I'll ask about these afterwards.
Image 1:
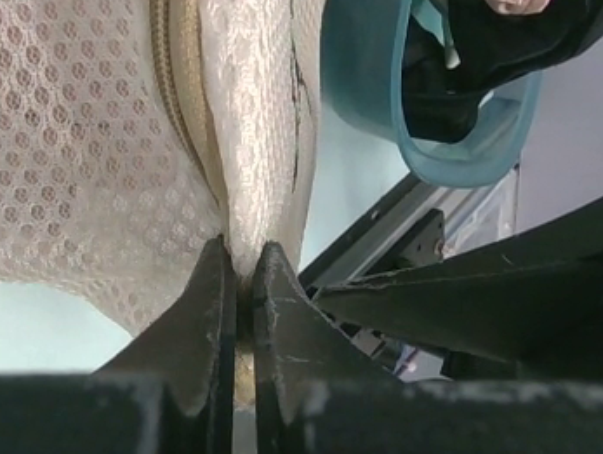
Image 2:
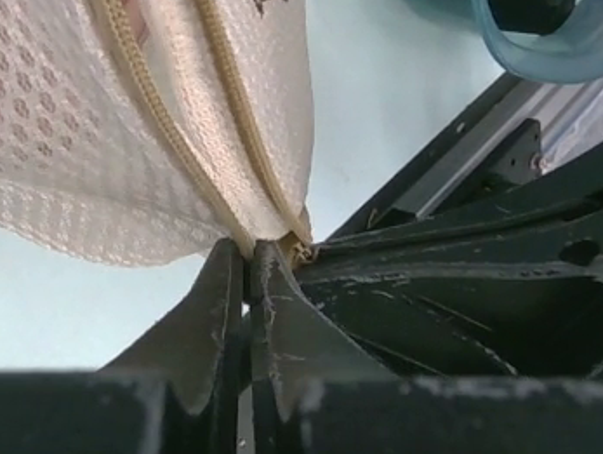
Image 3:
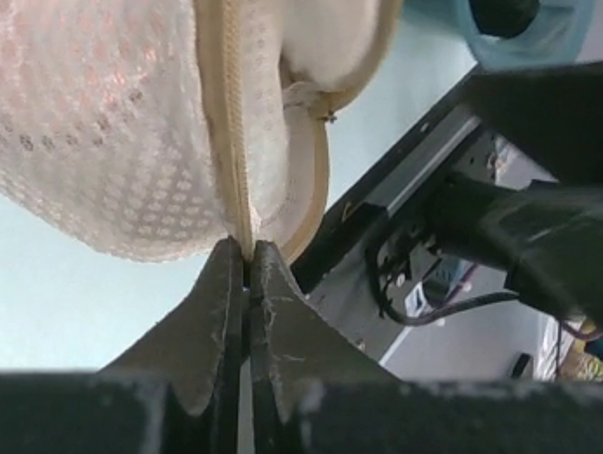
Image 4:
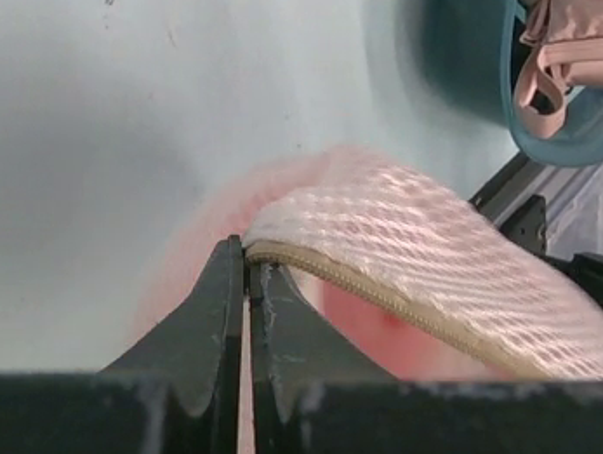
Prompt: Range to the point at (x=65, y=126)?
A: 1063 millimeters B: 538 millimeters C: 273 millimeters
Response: C

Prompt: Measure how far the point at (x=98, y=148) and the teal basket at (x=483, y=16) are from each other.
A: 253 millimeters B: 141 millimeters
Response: A

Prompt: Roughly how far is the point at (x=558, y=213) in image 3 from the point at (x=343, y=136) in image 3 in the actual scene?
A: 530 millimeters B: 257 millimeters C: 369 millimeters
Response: B

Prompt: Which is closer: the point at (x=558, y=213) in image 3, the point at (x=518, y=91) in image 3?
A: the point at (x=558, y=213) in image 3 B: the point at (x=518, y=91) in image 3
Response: A

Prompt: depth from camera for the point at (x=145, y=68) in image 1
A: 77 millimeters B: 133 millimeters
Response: B

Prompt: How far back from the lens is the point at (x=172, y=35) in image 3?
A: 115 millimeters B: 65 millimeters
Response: A

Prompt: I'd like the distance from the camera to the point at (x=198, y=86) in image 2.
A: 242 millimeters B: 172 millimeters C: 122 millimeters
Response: C

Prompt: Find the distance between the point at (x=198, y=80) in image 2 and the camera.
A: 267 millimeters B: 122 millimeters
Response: B

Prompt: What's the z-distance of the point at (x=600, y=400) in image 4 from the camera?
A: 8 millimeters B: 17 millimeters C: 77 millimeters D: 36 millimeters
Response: D

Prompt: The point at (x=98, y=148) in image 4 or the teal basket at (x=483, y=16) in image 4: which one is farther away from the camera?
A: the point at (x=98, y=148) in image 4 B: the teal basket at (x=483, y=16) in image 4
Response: B

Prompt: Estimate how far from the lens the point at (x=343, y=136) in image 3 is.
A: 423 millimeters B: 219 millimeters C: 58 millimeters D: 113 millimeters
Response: A

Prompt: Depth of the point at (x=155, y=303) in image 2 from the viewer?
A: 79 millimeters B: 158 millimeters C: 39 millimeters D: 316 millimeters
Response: D

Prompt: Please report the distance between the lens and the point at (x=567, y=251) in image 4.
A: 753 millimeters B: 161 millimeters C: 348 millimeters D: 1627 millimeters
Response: A

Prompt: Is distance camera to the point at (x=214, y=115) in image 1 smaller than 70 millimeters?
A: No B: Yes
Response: A

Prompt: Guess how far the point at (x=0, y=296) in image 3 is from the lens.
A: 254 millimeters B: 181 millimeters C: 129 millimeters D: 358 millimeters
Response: A

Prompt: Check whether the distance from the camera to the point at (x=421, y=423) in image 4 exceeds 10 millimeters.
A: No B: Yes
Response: B

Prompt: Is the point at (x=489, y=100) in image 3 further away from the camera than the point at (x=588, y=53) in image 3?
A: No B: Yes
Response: A

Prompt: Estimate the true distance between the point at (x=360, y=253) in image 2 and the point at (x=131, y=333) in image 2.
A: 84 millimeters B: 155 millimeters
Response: B

